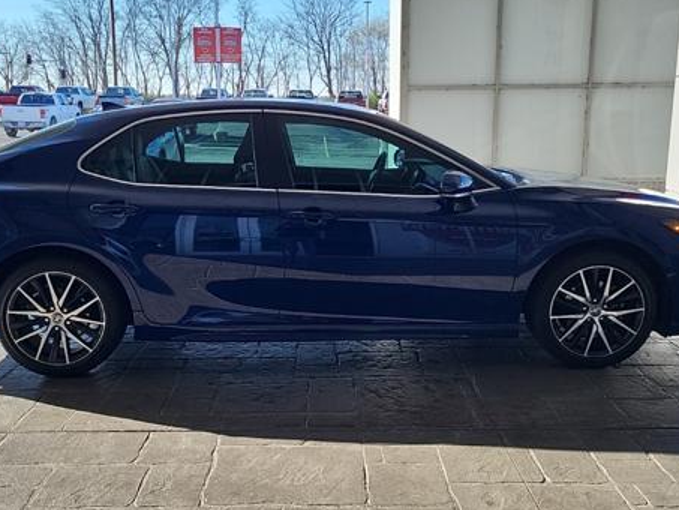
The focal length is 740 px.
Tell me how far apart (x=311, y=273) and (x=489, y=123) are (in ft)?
22.4

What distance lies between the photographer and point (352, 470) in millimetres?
3412

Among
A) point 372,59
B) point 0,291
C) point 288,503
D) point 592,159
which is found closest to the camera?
point 288,503

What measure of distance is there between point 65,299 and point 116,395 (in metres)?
0.65

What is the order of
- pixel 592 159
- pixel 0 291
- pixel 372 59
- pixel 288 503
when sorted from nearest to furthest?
pixel 288 503 → pixel 0 291 → pixel 592 159 → pixel 372 59

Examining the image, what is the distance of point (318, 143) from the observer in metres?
4.45

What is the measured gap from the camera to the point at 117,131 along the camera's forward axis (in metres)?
4.38

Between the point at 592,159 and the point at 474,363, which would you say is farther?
the point at 592,159

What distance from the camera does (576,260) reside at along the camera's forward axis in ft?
14.7

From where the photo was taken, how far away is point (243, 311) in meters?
4.36

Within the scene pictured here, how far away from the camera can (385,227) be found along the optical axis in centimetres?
429

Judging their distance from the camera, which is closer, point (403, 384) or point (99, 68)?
point (403, 384)

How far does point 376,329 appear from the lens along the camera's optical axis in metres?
4.43

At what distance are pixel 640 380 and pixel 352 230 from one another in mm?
1972

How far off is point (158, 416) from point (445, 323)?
5.76 ft

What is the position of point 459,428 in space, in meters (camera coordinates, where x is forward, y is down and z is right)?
(3.86, 0.90, 0.62)

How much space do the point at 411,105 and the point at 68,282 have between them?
22.3 ft

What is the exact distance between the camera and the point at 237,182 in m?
4.33

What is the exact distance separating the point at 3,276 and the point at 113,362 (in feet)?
2.92

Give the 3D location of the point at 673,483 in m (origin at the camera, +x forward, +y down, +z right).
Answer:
(3.32, 1.01, 1.48)

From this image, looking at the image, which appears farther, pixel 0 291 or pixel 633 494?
pixel 0 291

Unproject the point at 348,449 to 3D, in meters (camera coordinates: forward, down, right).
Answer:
(3.61, 0.95, 0.04)

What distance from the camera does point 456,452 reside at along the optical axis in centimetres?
360
